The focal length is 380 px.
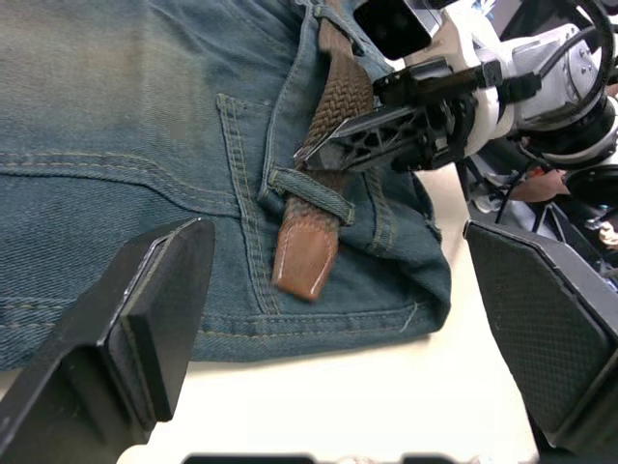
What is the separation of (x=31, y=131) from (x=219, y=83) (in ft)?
0.369

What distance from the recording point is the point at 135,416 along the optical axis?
6.5cm

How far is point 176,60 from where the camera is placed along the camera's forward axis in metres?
0.222

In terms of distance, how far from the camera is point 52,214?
0.133 m

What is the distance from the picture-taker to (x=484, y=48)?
219 mm

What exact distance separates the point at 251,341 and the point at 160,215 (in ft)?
0.211

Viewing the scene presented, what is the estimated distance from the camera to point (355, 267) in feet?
0.694

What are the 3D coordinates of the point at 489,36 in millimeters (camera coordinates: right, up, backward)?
(108, 115, -224)

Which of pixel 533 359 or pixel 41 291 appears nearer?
pixel 533 359

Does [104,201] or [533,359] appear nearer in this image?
[533,359]

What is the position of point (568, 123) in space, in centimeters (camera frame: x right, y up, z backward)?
(17.5, 7.2, -25.2)

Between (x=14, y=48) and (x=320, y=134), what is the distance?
146mm

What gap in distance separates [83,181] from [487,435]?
0.763 feet

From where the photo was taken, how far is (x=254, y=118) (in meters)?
0.228

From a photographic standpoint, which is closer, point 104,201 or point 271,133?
point 104,201

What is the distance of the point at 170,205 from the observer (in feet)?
0.541

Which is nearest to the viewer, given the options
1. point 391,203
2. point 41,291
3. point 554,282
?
point 554,282

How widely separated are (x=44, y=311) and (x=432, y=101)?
0.196 meters

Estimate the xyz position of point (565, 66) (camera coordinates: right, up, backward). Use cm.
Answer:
(16.0, 10.2, -23.3)

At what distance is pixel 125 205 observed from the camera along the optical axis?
0.150m

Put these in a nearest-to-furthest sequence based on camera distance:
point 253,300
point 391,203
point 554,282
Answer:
point 554,282, point 253,300, point 391,203

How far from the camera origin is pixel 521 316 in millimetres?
76

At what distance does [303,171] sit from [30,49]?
13.8cm
